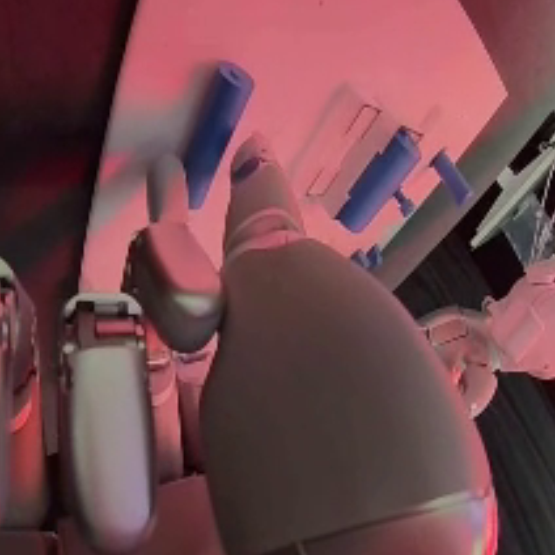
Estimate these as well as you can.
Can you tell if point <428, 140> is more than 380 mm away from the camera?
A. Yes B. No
B
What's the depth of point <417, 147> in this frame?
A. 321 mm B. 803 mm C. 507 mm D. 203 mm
D
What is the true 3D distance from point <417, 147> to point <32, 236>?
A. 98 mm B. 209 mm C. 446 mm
B
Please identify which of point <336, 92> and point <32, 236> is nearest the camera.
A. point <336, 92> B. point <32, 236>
B
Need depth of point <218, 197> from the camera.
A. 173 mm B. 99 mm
A
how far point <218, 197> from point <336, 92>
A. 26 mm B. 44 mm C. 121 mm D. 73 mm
D
